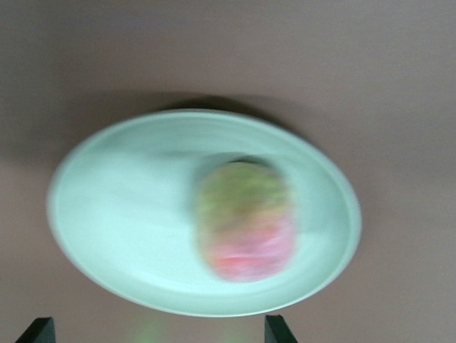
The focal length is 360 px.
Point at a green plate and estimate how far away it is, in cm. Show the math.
Location: (121, 203)
Endpoints: (48, 213), (359, 213)
Size in pixels = 359 − 48 = 311 px
Physical size ≈ 22.1 cm
Distance = focal length × physical size / size in pixels = 360 × 22.1 / 311 = 25.6 cm
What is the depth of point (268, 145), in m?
0.22
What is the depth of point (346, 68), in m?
0.20
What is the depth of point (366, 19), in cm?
17.7
